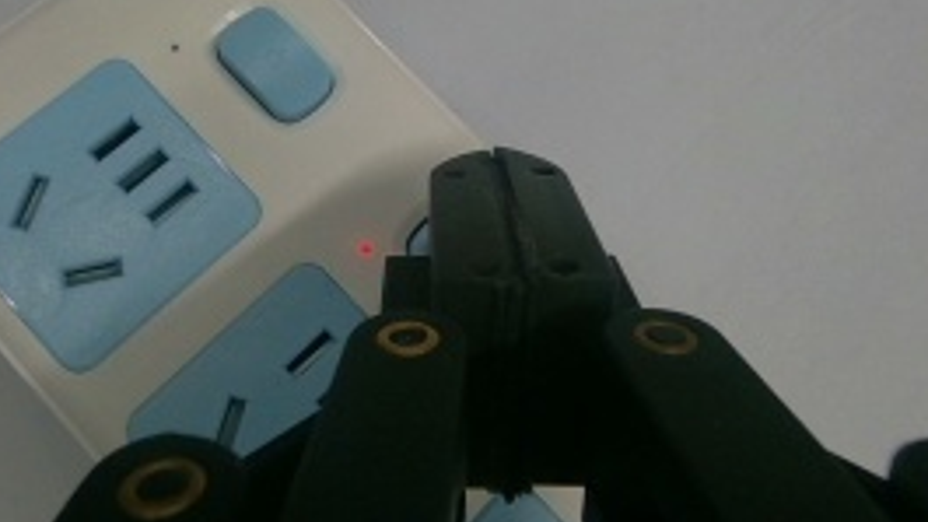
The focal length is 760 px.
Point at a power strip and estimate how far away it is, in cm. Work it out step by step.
Location: (148, 173)
Opposite edges: (0, 350), (363, 27)
Size in the image = sqrt((363 - 0)**2 + (350 - 27)**2) = 486 px
True size ~ 6.9 cm
Distance = focal length * true size / size in the image = 760 * 6.9 / 486 = 10.8 cm
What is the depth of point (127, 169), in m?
0.11
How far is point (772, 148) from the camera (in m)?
0.16
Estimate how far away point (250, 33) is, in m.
0.12
